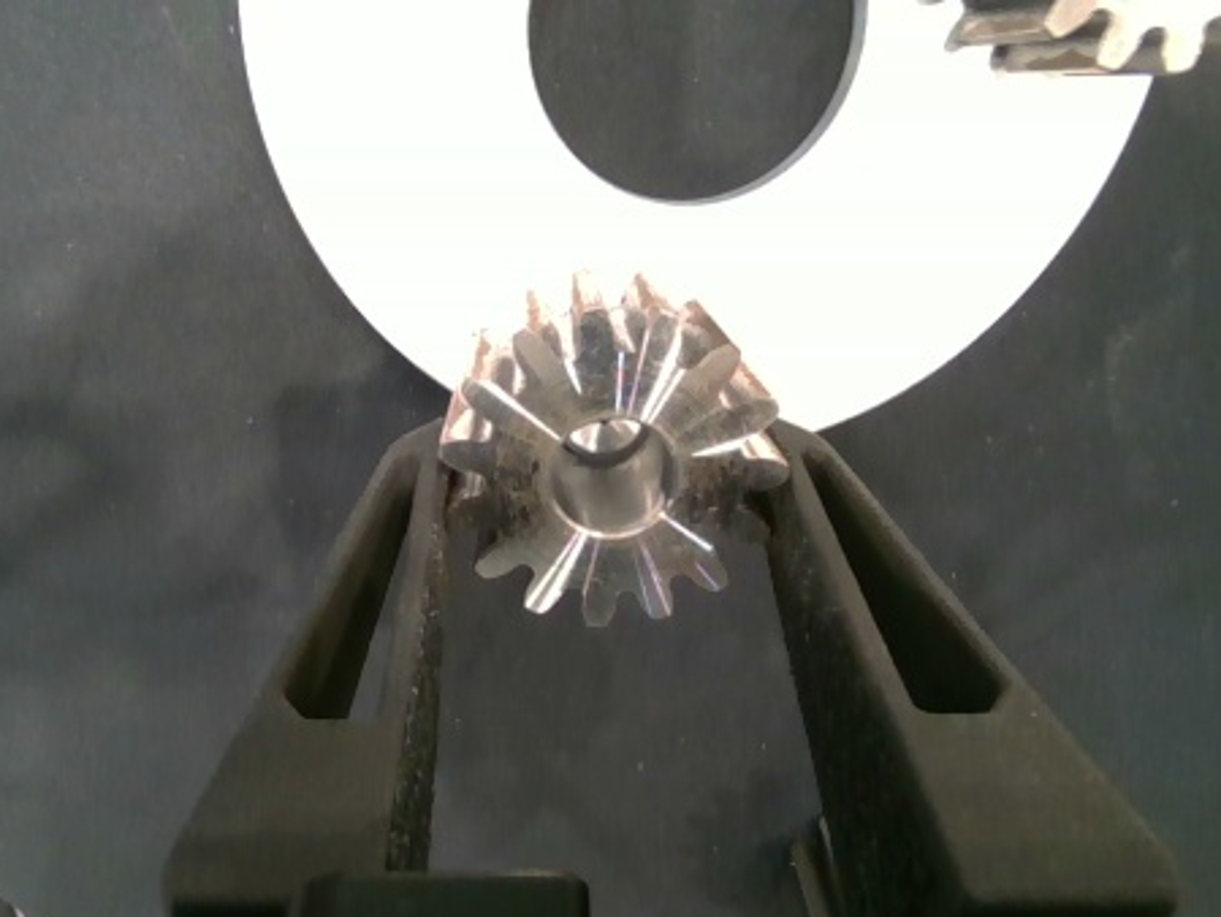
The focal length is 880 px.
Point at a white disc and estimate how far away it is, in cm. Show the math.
Location: (373, 164)
Edge pixels: (294, 214), (1083, 214)
Size in the image = 1083 − 294 = 789 px
Actual size ≈ 12.9 cm
Distance from the camera = focal length × actual size ÷ size in the image = 880 × 12.9 ÷ 789 = 14.4 cm
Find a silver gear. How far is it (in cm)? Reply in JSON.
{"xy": [606, 465], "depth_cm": 10.4}
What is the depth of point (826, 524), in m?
0.097
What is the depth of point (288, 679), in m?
0.079
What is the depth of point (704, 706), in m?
0.190
